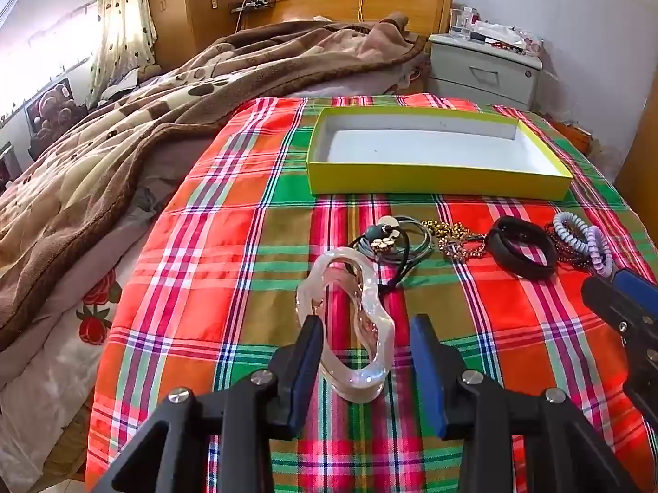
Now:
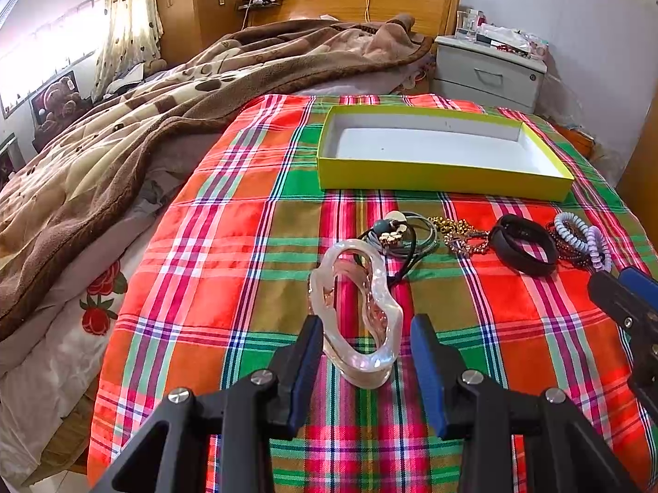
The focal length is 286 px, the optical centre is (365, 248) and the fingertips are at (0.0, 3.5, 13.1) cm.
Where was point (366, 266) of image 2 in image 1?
[357, 275]
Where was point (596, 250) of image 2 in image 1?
[597, 251]
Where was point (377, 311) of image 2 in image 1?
[369, 323]
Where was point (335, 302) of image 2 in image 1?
[326, 313]
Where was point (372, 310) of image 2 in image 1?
[364, 321]
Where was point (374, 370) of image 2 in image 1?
[365, 386]
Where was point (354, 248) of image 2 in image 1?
[344, 257]
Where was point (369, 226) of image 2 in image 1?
[361, 232]
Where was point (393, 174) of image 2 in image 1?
[386, 177]
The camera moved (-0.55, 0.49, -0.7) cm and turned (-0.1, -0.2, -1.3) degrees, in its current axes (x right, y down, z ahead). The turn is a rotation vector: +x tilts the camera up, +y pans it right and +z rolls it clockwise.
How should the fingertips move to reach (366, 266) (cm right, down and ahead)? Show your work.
Match in image 1: (357, 275)
Lens distortion: small
Corrected for the turn = (357, 275) rotated by (0.1, 0.2, 1.3) degrees = (357, 274)
Parallax in x = 357 − 366 = -9 px, too small to triangulate
Depth by eye ≈ 18.5 cm
Right of the camera = (x − centre x) × depth ÷ focal length = (366 − 365) × 18.5 ÷ 286 = 0.1 cm
Down from the camera = (y − centre y) × depth ÷ focal length = (266 − 248) × 18.5 ÷ 286 = 1.2 cm
From the fingertips = (right, down, depth) − fingertips = (0.1, 1.2, 18.5) − (0.0, 3.5, 13.1) = (0.1, -2.3, 5.4) cm
If I closed now, would that point be between the fingertips? no
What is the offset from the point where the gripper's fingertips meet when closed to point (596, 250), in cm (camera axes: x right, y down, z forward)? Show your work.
Match in image 1: (597, 251)
Lens distortion: too large to triangulate
Depth by eye ≈ 19.6 cm
Right of the camera ≈ 20.9 cm
Down from the camera ≈ 0.2 cm
From the fingertips = (right, down, depth) − fingertips = (20.9, 0.2, 19.6) − (0.0, 3.5, 13.1) = (20.9, -3.3, 6.5) cm
If I closed now, would that point be between the fingertips? no
